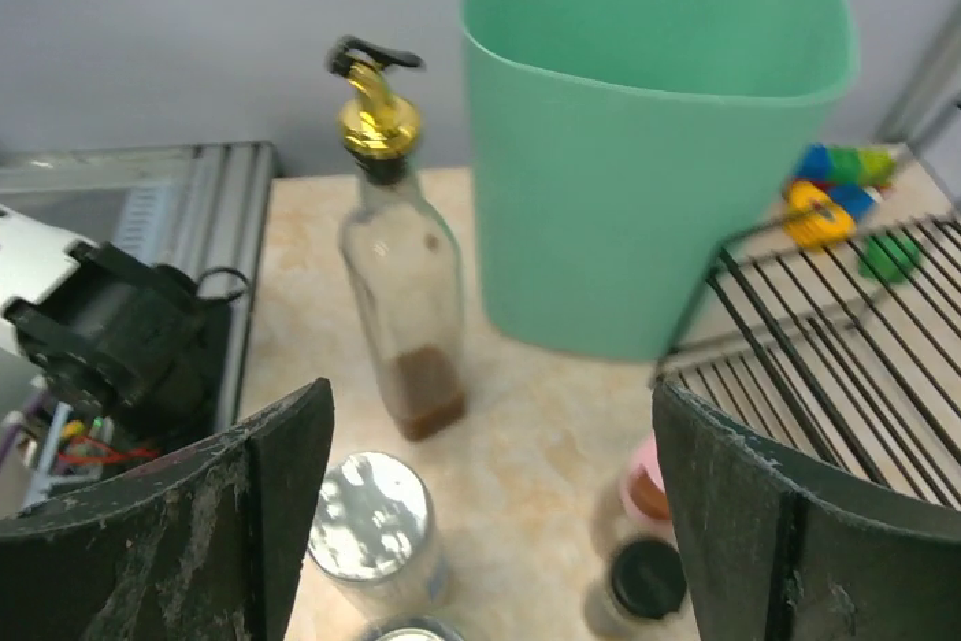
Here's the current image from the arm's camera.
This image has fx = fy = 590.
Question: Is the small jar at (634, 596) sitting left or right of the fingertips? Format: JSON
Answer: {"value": "right"}

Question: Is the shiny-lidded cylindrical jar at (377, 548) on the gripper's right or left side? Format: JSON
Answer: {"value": "left"}

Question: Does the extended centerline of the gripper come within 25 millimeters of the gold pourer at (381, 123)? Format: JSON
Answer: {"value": false}

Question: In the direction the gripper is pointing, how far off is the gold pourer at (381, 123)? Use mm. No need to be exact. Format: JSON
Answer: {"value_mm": 138}

